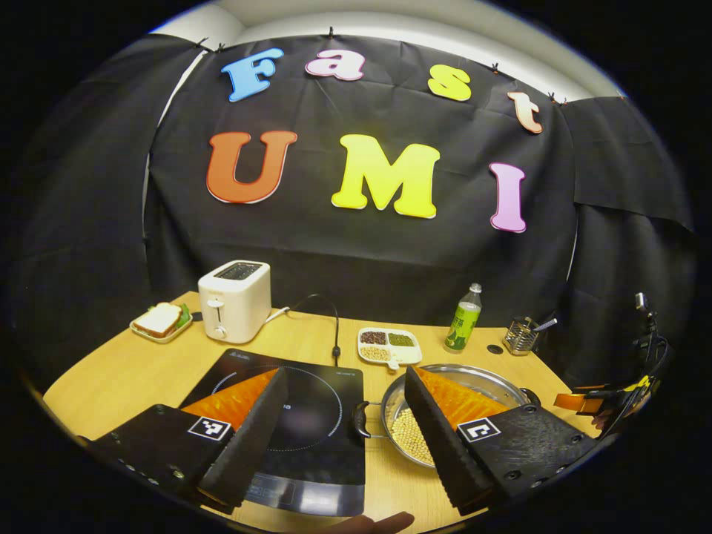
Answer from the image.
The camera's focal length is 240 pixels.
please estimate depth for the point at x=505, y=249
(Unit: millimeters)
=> approximately 746 mm
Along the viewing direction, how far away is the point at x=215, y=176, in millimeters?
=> approximately 665 mm
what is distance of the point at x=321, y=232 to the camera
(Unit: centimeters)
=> approximately 73.7 cm
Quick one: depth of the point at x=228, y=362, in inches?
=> approximately 14.0 in
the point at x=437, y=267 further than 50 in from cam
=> no
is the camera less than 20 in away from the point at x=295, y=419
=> yes
